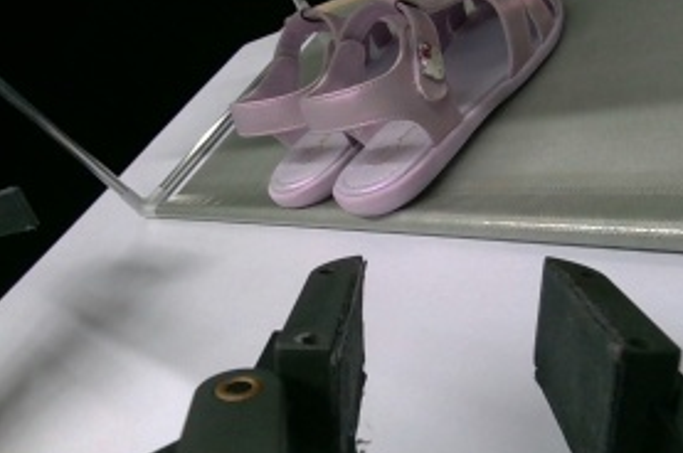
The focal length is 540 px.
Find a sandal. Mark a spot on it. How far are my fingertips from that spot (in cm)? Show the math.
Where the fingertips would meet: at (440, 299), depth ≈ 11.2 cm
Sandal: at (477, 33), depth ≈ 30.6 cm
Ahead = object depth - fingertip depth = 30.6 - 11.2 = 19.4 cm
Right of the fingertips ≈ 3.7 cm
Down from the fingertips ≈ -13.9 cm
Straight-line distance = √(ahead² + right² + down²) = √(19.4² + 3.7² + (-13.9)²) = 24.2 cm
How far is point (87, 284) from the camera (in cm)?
43.1
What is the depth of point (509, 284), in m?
0.197
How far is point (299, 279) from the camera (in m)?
0.271
